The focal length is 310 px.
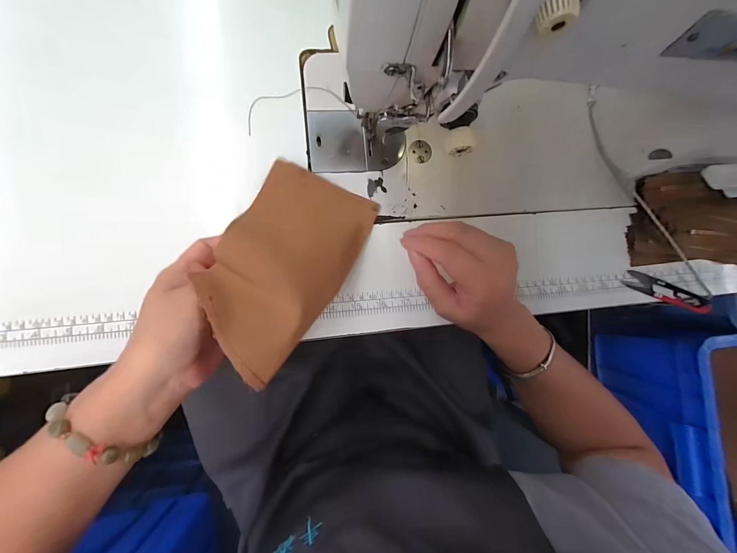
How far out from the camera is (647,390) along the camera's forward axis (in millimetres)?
530

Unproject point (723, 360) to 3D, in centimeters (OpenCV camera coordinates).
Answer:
(55.5, 13.1, 48.7)

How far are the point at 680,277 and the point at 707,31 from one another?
30.7 centimetres

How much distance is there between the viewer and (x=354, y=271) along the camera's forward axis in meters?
0.32

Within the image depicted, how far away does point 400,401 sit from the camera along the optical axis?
0.50 meters

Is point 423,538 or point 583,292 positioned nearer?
point 423,538

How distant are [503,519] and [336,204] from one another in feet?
0.98

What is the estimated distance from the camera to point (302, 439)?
1.373ft

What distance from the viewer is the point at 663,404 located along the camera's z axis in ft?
1.64

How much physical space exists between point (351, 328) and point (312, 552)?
0.17m

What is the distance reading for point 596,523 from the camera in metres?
0.23

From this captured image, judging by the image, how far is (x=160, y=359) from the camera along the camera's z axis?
211 mm

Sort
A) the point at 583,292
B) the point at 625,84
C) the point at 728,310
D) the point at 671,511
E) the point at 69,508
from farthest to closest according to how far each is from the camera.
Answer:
the point at 728,310
the point at 583,292
the point at 671,511
the point at 69,508
the point at 625,84

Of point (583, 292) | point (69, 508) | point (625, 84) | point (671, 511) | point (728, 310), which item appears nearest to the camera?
point (625, 84)

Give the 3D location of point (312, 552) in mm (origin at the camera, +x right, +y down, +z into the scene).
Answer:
(-39, 192, 217)

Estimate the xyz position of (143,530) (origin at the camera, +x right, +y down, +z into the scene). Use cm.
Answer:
(-36.0, 40.7, 50.0)

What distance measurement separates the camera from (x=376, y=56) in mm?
162

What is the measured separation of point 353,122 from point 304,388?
13.38 inches

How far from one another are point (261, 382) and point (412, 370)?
0.30 meters

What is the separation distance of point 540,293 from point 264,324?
0.29 m

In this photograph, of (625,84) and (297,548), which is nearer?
(625,84)

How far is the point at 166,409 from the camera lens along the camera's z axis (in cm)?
22.9

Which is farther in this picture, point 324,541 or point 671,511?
point 671,511
